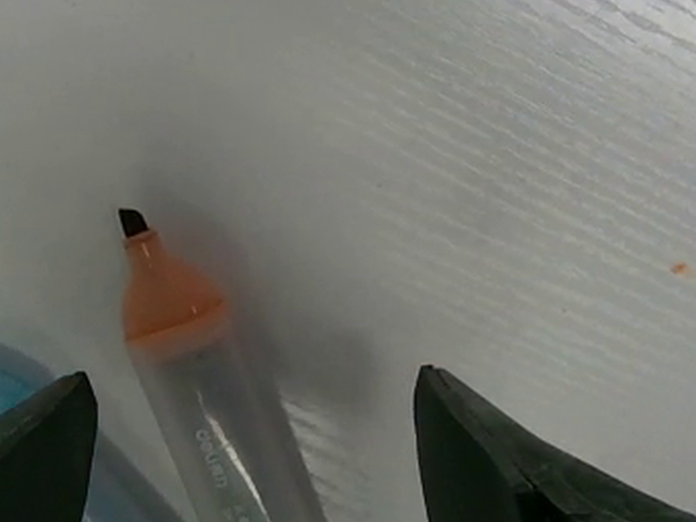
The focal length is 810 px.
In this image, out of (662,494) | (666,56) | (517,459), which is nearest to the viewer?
(517,459)

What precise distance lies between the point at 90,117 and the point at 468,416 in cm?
10.1

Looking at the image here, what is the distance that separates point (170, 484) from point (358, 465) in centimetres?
4.4

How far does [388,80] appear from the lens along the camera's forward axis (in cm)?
16.1

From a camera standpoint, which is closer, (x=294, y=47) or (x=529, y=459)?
(x=529, y=459)

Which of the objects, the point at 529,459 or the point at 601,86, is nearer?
the point at 529,459

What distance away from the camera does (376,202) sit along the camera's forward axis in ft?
0.549

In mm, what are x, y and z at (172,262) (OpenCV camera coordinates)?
(-37, 0, 166)

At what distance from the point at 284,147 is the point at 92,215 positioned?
4.4cm

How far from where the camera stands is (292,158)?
0.166 metres

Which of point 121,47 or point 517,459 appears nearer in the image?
point 517,459

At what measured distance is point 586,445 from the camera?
17.7cm

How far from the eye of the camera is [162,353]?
0.169 m

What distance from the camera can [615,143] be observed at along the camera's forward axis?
0.162 meters

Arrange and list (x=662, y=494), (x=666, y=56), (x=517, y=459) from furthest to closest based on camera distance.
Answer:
(x=662, y=494), (x=666, y=56), (x=517, y=459)

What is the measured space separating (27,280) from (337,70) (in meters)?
0.082

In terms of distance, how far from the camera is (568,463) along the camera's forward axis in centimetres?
9.9

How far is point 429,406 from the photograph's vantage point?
13.4 cm

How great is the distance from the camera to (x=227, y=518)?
0.185 meters

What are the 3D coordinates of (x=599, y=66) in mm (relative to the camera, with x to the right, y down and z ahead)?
(48, -37, 159)

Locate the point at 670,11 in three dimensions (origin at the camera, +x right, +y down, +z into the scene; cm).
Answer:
(6.0, -4.6, 15.6)

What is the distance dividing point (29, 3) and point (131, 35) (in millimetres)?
22
